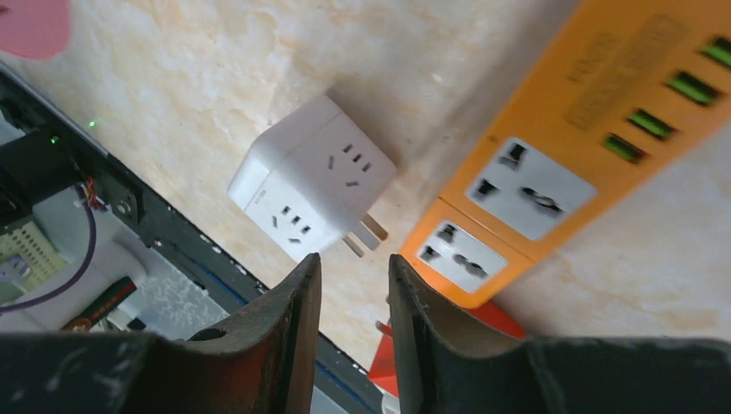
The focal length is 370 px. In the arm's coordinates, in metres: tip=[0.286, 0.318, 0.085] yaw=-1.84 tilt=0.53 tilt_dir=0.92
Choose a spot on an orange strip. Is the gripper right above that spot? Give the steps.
Orange strip: at (587, 146)
Going straight down, the gripper lands at: (419, 177)
Offset right in the image ≈ 0.064 m
Offset up in the image ≈ 0.053 m
Image right, in the arm's axes = (cos(yaw), sin(yaw)) = (cos(-1.84), sin(-1.84)) = (-0.266, -0.964)
Image up, in the arm's axes = (-sin(yaw), cos(yaw)) = (0.964, -0.266)
Move = offset right × image right + offset up × image up = 0.064 × (-0.266, -0.964) + 0.053 × (0.964, -0.266) = (0.034, -0.076) m
Target = tip + move = (0.286, 0.318) + (0.034, -0.076) = (0.320, 0.242) m
Distance to move = √(0.034² + (-0.076)²) = 0.083 m
Lined up (within 0.02 m)? 0.083 ≥ 0.02, so no
